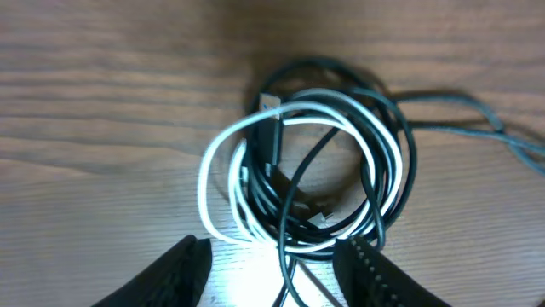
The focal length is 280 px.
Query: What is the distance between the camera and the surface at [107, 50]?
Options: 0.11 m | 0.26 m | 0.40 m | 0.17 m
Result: 0.17 m
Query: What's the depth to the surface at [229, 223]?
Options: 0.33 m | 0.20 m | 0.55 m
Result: 0.20 m
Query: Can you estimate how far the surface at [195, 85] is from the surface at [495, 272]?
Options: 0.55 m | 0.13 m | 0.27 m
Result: 0.27 m
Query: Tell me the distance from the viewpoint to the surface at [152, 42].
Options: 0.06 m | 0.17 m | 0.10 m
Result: 0.17 m
